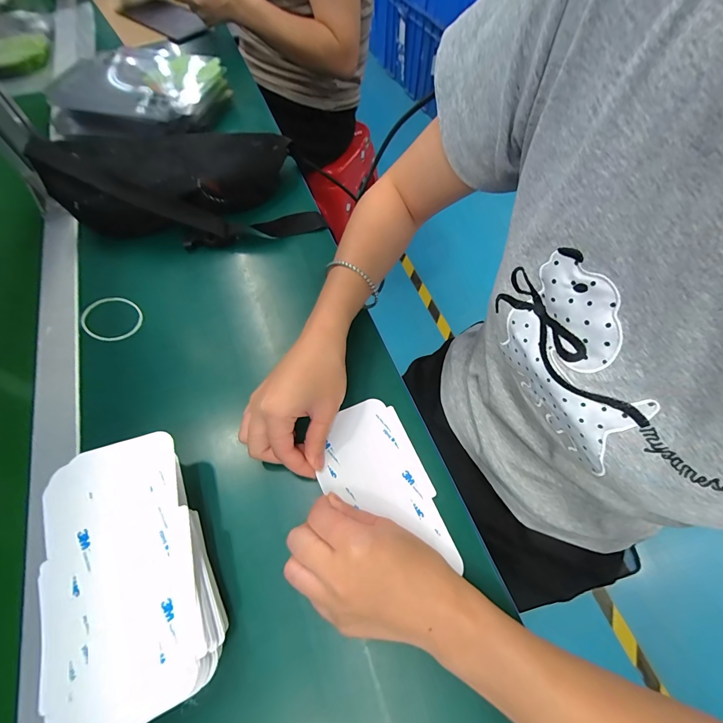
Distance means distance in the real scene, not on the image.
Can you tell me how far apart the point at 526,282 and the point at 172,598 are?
0.317 meters

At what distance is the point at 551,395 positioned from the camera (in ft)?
0.808

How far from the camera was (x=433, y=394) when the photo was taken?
469 mm

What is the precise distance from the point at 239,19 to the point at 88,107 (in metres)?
0.337

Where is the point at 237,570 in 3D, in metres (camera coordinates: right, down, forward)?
(-0.096, 0.162, 0.264)

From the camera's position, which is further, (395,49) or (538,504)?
(395,49)

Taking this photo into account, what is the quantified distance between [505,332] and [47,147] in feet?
1.643

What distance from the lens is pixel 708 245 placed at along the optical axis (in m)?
0.149

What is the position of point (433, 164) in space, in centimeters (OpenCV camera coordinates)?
(6.9, -19.0, 32.7)

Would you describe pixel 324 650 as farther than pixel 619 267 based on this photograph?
Yes

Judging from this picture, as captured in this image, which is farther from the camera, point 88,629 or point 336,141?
point 336,141

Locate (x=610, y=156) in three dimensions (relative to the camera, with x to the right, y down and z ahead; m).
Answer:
(0.130, -0.107, 0.178)

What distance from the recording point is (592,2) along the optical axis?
16.5 centimetres

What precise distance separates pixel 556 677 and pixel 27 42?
1.047 metres

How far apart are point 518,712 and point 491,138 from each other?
0.372m

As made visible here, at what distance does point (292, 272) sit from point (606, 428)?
0.341 metres

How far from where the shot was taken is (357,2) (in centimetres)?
65.6

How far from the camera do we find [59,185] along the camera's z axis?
0.370 meters

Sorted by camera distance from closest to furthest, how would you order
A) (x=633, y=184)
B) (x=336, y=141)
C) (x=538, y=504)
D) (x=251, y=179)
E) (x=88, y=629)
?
(x=633, y=184) → (x=88, y=629) → (x=538, y=504) → (x=251, y=179) → (x=336, y=141)

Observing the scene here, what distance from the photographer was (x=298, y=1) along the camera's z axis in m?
0.657

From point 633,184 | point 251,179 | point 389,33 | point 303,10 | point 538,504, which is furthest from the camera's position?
point 389,33

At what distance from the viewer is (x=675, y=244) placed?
0.535 feet

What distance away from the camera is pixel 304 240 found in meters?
0.432
